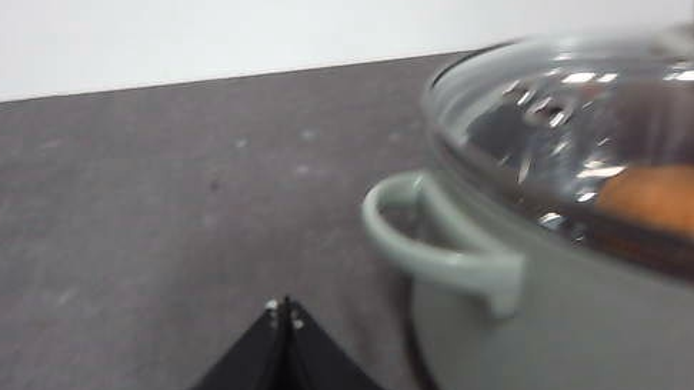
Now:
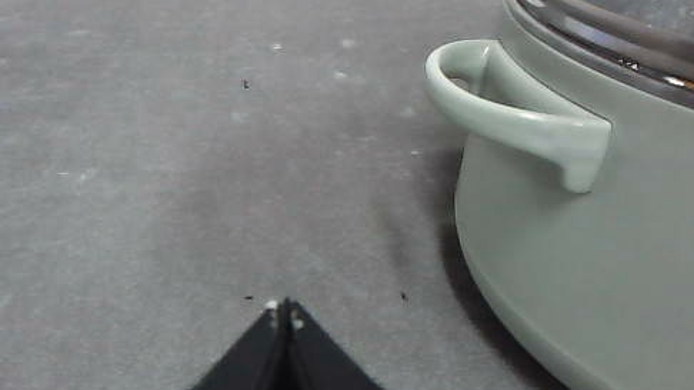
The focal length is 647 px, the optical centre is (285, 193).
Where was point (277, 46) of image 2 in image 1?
[242, 143]
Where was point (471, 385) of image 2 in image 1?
out of view
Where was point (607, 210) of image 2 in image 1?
[531, 330]
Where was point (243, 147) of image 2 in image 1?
[215, 253]
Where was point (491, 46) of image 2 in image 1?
[423, 175]
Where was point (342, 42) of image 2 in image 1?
[303, 134]
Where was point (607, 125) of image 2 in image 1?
[521, 257]
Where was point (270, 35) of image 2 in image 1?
[235, 131]
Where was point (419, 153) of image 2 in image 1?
hidden
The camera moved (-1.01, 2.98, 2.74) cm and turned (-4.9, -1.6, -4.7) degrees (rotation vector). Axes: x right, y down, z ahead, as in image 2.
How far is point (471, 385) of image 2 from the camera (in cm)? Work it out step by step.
Match in image 1: out of view, so can't triangulate
Depth by eye ≈ 25.8 cm
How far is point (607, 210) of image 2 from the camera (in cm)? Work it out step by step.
Match in image 1: (531, 330)
Lens distortion: small
With the camera's turn undone = (531, 330) rotated by (4.9, 1.6, 4.7) degrees = (538, 294)
Parallax in y = 294 - 210 = 84 px
Pixels from centre = 294 - 193 = 101 px
Depth = (focal length · move down - pixels from centre · move ahead) / parallax = (647 · 2.98 - 101 · 2.74) / 84 = (1928.06 - 276.74) / 84 = 1651.32 / 84 = 19.7 cm
